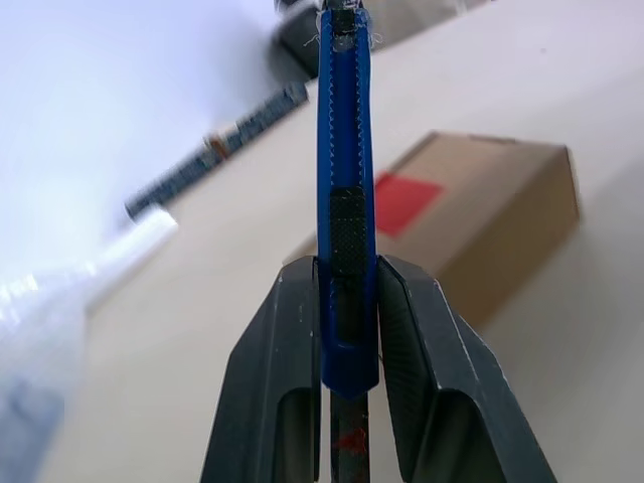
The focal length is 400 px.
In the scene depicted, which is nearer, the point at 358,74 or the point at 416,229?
the point at 358,74

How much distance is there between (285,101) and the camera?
0.902 metres

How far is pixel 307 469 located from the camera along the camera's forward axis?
0.065m

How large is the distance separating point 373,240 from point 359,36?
2.16 inches

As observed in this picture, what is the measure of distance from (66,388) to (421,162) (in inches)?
15.63

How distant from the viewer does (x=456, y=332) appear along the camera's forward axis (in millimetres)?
65

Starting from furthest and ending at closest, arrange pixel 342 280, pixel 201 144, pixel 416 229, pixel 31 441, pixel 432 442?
pixel 201 144
pixel 31 441
pixel 416 229
pixel 342 280
pixel 432 442

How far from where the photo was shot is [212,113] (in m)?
0.836

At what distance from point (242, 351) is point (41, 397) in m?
0.410

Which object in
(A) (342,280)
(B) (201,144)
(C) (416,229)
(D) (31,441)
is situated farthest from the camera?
(B) (201,144)

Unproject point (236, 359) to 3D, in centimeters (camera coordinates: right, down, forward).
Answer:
(-1.4, 1.9, 6.4)

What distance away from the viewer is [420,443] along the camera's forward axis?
63 millimetres

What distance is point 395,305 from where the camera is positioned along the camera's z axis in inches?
3.00

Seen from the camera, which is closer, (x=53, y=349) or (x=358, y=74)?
(x=358, y=74)

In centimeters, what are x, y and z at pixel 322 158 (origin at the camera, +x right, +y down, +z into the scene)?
(0.0, -2.1, 9.7)

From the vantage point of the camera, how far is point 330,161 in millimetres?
96

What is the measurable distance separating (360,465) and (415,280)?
0.045 m

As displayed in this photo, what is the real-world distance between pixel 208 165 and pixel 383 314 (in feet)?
2.574

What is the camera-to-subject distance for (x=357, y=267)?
0.296ft

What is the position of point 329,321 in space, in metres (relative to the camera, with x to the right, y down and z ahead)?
(0.002, 0.017, 0.088)

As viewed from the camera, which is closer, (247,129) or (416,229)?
(416,229)

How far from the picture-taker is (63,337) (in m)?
0.421
